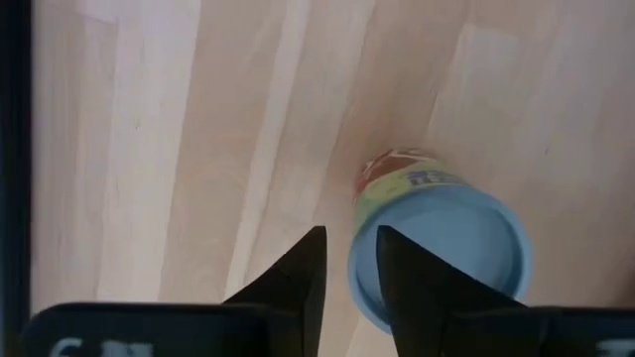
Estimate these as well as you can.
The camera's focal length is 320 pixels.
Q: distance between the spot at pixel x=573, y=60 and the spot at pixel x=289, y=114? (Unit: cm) The spot at pixel x=289, y=114 lies at a distance from the spot at pixel x=573, y=60 of about 15.6 cm.
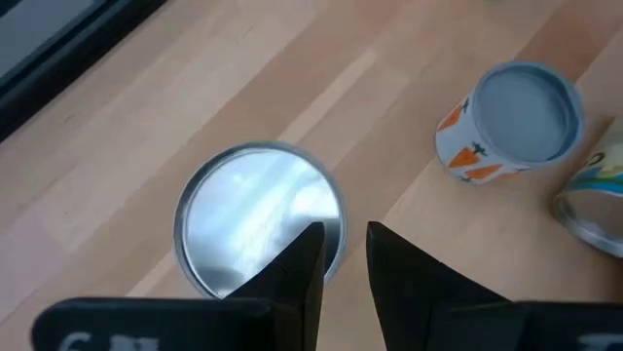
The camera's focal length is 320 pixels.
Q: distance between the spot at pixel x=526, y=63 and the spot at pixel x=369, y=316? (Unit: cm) The spot at pixel x=369, y=316 lies at a distance from the spot at pixel x=526, y=63 of about 18.5 cm.
